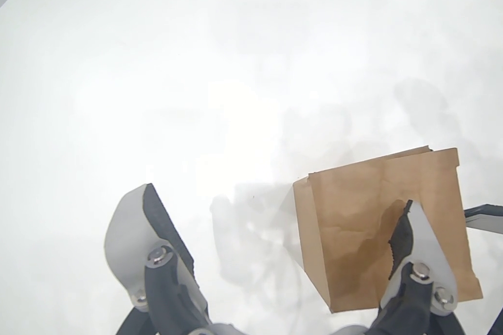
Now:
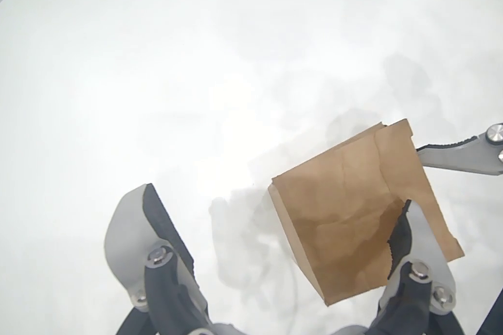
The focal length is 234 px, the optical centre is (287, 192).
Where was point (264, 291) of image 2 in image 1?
[269, 291]
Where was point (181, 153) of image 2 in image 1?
[184, 151]
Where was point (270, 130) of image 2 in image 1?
[274, 127]
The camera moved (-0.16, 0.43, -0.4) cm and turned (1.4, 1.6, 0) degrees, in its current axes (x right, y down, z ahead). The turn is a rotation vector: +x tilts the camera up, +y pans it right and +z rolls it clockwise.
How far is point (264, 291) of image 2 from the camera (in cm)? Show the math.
Same point in image 1: (269, 291)
Lens distortion: small
Corrected for the turn = (269, 291) rotated by (-1.4, -1.6, 0) degrees = (262, 298)
Disparity in y = 298 - 291 = 7 px, too small to triangulate
Depth: about 20.7 cm
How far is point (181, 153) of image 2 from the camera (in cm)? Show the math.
Same point in image 1: (184, 151)
Lens distortion: small
Corrected for the turn = (184, 151) rotated by (-1.4, -1.6, 0) degrees = (177, 156)
Disparity in x = 177 - 181 = -4 px, too small to triangulate
Depth: about 20.4 cm
